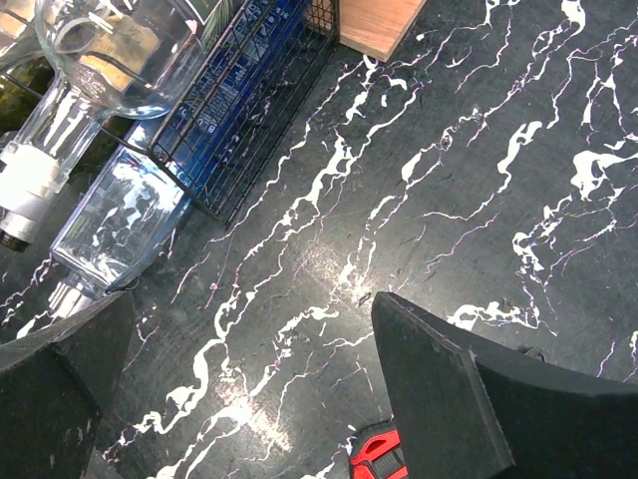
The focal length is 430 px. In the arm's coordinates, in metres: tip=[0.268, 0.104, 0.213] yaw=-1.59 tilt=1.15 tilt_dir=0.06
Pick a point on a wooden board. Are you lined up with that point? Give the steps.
Wooden board: pixel (376, 20)
Spot straight below the gripper: (300, 333)
Error right in the picture ≈ 0.078 m
Error up in the picture ≈ 0.265 m
Picture right, in the arm's axes = (cos(yaw), sin(yaw)) = (cos(-1.59), sin(-1.59)) = (-0.019, -1.000)
Picture up, in the arm's axes = (-sin(yaw), cos(yaw)) = (1.000, -0.019)
Move = error right × picture right + error up × picture up = 0.078 × (-0.019, -1.000) + 0.265 × (1.000, -0.019) = (0.264, -0.083) m
Goal = tip + move = (0.268, 0.104) + (0.264, -0.083) = (0.532, 0.021) m
Length of the move = √(0.264² + (-0.083)²) = 0.277 m
Lined up (within 0.02 m)? 0.277 ≥ 0.02, so no
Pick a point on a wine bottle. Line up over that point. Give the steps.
Wine bottle: pixel (6, 104)
Spot straight below the gripper: (300, 333)
Error right in the picture ≈ -0.239 m
Error up in the picture ≈ 0.192 m
Picture right, in the arm's axes = (cos(yaw), sin(yaw)) = (cos(-1.59), sin(-1.59)) = (-0.019, -1.000)
Picture up, in the arm's axes = (-sin(yaw), cos(yaw)) = (1.000, -0.019)
Move = error right × picture right + error up × picture up = -0.239 × (-0.019, -1.000) + 0.192 × (1.000, -0.019) = (0.197, 0.235) m
Goal = tip + move = (0.268, 0.104) + (0.197, 0.235) = (0.465, 0.339) m
Length of the move = √(0.197² + 0.235²) = 0.307 m
Lined up to begin with (within 0.02 m)? 0.307 ≥ 0.02, so no
